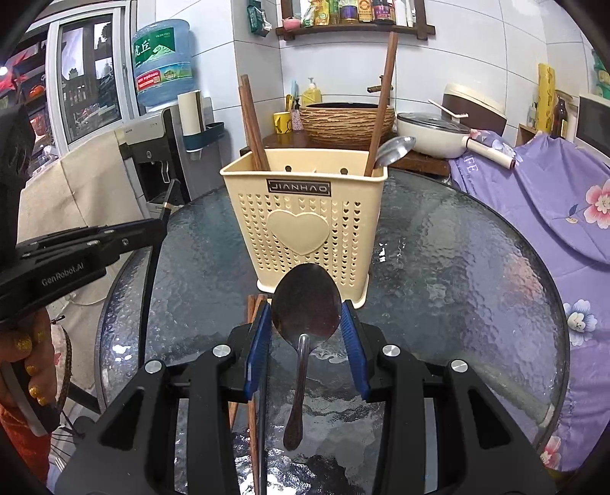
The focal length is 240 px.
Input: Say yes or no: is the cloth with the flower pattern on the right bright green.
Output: no
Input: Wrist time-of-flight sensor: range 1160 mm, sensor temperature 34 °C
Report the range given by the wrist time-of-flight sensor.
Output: 1160 mm
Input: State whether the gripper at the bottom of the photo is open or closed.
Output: open
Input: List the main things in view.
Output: cream basket, spoons, chopsticks, glass table, water bottle, wicker basket, white pan, purple cloth, gripper
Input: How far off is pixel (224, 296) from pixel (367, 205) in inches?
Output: 8.3 inches
